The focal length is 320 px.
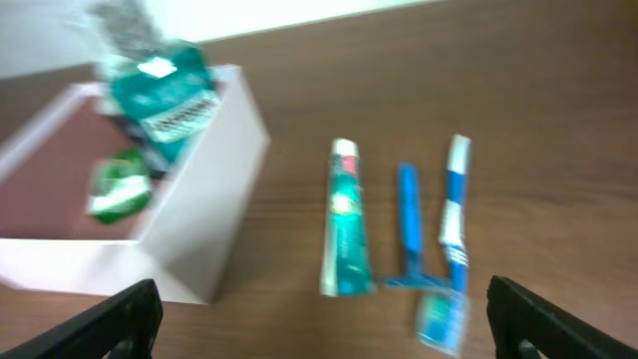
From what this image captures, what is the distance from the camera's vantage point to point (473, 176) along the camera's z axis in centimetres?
27.7

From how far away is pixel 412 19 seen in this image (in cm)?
49.9

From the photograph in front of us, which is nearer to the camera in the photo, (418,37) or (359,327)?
(359,327)

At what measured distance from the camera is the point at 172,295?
242 millimetres

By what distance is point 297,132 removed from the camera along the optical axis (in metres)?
0.366

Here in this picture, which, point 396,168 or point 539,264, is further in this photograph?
point 396,168

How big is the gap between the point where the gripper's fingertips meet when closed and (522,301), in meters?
0.053

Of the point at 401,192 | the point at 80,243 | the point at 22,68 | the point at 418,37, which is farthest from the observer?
the point at 22,68

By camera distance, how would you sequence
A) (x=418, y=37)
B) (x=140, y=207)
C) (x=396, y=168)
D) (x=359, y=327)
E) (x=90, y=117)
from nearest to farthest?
(x=359, y=327)
(x=396, y=168)
(x=140, y=207)
(x=90, y=117)
(x=418, y=37)

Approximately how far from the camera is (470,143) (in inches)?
11.90

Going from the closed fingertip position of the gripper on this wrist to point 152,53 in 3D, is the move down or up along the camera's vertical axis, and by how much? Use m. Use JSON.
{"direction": "up", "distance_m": 0.127}

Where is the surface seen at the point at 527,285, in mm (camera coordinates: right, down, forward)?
(138, 70, 209)

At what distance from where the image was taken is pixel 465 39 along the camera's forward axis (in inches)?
16.80

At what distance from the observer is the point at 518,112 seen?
1.038 ft

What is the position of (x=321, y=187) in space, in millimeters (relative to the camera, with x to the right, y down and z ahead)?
(5, 9, 303)

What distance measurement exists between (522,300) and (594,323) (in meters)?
0.167

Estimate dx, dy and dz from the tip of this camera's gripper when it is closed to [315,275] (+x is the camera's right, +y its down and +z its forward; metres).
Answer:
(0.000, 0.039, 0.150)

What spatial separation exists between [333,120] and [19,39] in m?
0.712

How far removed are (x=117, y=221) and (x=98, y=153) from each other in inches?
3.89

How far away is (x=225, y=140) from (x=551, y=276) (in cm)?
25.7

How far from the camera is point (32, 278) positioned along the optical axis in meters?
0.266

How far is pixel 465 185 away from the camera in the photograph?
0.271 metres

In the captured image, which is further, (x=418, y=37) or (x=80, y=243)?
(x=418, y=37)

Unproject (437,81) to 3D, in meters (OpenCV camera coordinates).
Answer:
(0.142, -0.114, 0.378)

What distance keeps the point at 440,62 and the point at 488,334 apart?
12.65 inches

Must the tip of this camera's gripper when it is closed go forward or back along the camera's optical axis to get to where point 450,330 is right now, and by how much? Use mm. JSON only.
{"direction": "forward", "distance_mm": 94}

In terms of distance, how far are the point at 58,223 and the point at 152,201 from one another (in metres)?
0.098
